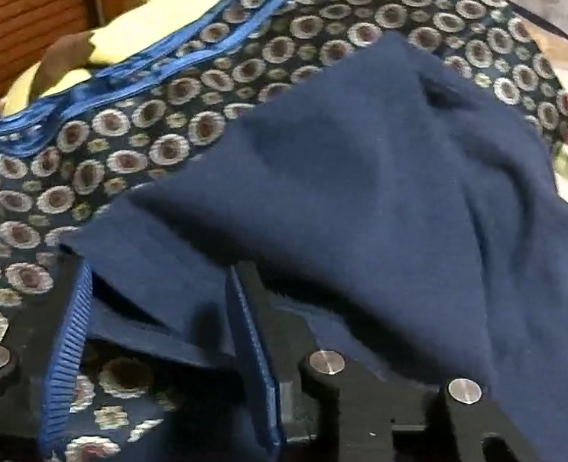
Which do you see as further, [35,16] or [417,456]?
[35,16]

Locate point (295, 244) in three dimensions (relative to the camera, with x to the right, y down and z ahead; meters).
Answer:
(0.003, 0.004, 0.136)

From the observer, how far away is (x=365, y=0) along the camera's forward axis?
0.221 meters

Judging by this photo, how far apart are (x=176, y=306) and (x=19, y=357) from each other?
0.187 feet

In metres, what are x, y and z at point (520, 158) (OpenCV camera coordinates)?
(0.107, -0.026, 0.191)

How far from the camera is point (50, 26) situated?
24.41 inches

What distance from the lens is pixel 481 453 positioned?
2.49 inches

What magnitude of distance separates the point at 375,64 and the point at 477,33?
81mm

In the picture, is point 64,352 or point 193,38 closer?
point 64,352

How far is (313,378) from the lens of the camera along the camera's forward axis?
0.255 ft

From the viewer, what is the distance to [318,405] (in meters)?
0.077

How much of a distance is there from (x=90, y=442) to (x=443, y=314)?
113 mm

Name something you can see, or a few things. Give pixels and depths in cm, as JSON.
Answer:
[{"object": "navy T-shirt", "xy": [400, 192], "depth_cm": 15.8}]

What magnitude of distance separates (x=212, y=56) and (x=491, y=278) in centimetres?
16.3

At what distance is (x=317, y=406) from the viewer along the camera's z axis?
0.077 meters

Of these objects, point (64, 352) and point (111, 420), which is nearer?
point (64, 352)

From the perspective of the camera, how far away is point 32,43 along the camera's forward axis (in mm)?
613

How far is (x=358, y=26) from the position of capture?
0.703ft
